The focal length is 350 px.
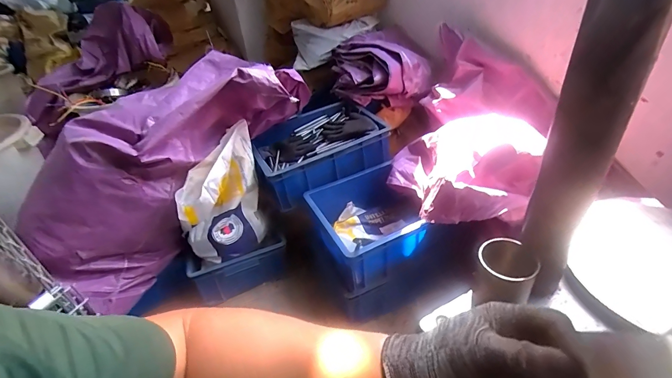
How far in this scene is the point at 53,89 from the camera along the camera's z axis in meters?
1.379

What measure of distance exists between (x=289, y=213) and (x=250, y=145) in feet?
0.763

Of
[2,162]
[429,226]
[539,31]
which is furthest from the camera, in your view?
[2,162]

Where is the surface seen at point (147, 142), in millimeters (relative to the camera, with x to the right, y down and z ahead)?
(-431, -107, 799)

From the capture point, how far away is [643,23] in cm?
28.9

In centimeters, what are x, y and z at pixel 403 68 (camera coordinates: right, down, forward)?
(21.1, -37.5, 108.8)

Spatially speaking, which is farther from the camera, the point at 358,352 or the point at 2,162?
the point at 2,162

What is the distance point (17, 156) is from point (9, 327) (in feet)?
4.040

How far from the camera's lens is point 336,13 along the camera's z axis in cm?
133.9

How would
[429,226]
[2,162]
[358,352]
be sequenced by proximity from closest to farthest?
[358,352] < [429,226] < [2,162]

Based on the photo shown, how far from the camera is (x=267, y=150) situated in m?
1.144

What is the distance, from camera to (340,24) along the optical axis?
1.364 m

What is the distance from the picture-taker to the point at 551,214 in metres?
0.426

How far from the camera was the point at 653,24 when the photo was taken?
0.288 m

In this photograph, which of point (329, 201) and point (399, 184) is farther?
point (329, 201)

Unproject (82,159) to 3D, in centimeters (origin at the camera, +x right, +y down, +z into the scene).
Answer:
(-58.3, -6.8, 80.2)

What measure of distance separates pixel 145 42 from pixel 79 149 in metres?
0.652

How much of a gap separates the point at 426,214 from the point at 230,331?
1.741 ft

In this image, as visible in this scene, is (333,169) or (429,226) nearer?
(429,226)

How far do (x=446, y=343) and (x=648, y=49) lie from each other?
301 mm

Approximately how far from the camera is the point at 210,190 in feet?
2.887

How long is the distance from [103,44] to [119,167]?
0.811m

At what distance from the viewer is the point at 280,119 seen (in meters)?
1.098
